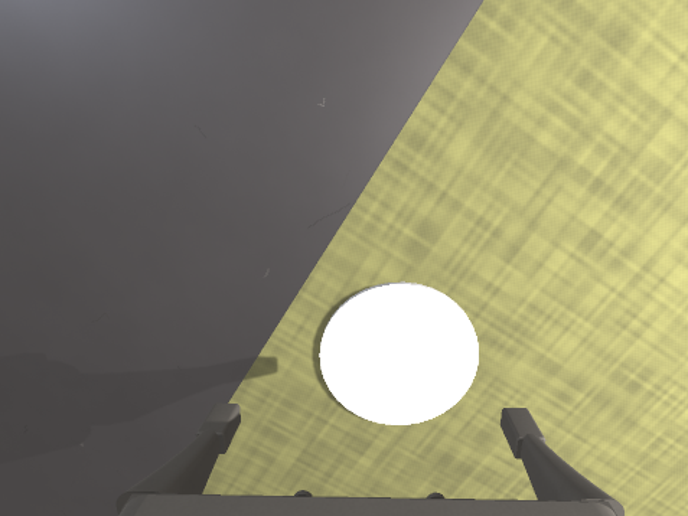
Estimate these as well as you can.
Q: How far the fingers are from point x=95, y=18 (cm)? Just the number.
A: 22.8
Q: camera to the coaster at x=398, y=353 distance pls
(in cm) Just the number.
A: 24.7
Q: What up/down adjustment of the end effector, in its own frame, centers it on point x=390, y=453 (cm)? Just the number. Count down as positive.
A: 9.7
Q: The coaster sits on which side of the fingers, left or right?
A: right
Q: Relative to the gripper, how far over to the left or right is point x=390, y=453 (cm)? Just the number. Positive means right.
A: 1.3
